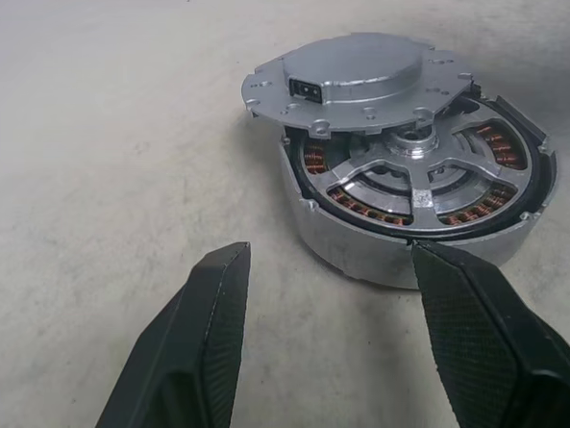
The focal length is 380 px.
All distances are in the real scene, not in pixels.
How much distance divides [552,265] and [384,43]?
0.325 feet

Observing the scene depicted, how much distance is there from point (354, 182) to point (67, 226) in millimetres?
112

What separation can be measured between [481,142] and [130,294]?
129 mm

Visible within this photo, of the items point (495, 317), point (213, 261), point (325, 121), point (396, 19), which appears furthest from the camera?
point (396, 19)

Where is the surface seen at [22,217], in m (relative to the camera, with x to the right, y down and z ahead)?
(-0.107, 0.002, 0.154)

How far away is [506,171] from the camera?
11.4cm

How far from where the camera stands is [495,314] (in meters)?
0.06

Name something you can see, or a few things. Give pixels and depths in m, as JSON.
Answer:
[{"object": "spoked rotor", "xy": [419, 181], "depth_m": 0.113}, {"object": "motor housing", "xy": [419, 214], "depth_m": 0.107}, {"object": "round grey lid", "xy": [352, 80], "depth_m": 0.122}]

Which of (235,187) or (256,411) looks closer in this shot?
(256,411)

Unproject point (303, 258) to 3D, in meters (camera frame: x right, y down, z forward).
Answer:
(0.006, 0.015, 0.131)

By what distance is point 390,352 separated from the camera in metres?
0.11

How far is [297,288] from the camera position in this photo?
4.86 inches

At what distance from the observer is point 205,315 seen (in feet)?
0.22

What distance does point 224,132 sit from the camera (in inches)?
7.21

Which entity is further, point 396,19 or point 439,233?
point 396,19

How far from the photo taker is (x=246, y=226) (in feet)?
0.47

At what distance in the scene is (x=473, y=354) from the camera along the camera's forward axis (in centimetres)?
6.9
